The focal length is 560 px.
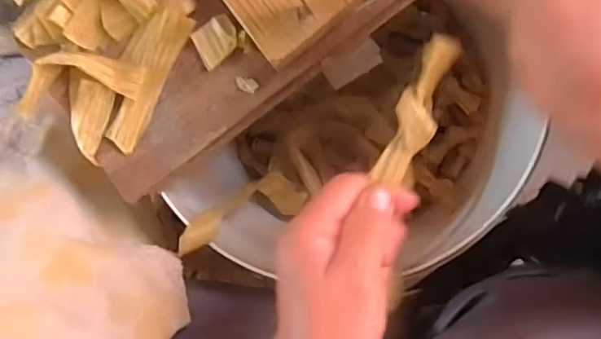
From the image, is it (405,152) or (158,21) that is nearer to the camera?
(405,152)

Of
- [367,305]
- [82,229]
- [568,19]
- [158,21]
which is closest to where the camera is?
[568,19]

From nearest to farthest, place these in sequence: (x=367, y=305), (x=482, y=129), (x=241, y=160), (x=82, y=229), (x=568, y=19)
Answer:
(x=568, y=19), (x=367, y=305), (x=82, y=229), (x=482, y=129), (x=241, y=160)

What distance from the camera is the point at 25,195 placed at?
0.42 metres

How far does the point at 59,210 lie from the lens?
41.2 cm

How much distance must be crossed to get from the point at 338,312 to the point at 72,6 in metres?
0.27

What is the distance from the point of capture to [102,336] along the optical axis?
0.37 metres

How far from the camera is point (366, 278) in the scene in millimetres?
271

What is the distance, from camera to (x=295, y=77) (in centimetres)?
38.1

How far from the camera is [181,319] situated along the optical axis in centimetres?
38.8

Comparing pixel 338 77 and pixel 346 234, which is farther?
pixel 338 77

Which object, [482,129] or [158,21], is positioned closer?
[158,21]

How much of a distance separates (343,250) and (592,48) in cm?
14.3

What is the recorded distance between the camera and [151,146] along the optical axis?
391mm

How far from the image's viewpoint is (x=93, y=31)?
1.267 ft

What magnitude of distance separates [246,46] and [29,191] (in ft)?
0.65

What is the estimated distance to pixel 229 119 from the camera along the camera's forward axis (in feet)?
1.26

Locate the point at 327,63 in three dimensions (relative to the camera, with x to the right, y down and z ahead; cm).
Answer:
(1.9, -7.2, 38.5)

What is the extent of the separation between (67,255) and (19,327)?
2.09 inches

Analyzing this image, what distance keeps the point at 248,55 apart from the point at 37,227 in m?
0.19

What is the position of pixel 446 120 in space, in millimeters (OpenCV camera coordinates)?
(140, -47, 539)

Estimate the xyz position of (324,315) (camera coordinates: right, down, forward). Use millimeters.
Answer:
(11, 69, 265)
